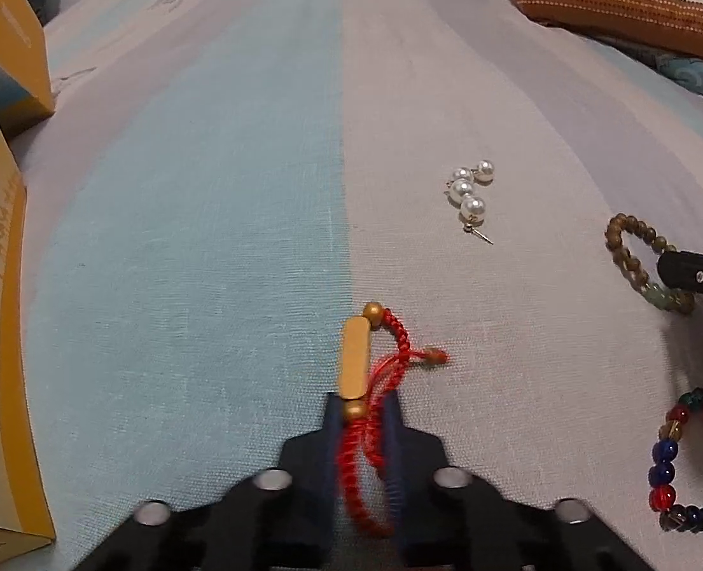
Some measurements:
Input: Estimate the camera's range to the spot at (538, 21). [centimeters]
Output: Around 58.0 cm.
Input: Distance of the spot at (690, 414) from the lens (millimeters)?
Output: Around 114 mm.
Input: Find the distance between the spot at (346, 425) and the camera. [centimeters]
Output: Around 11.2 cm.
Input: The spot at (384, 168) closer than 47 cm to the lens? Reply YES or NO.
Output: YES.
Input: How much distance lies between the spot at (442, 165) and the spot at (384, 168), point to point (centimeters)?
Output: Around 3.2 cm.
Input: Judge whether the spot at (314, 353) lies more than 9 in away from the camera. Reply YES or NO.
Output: NO.
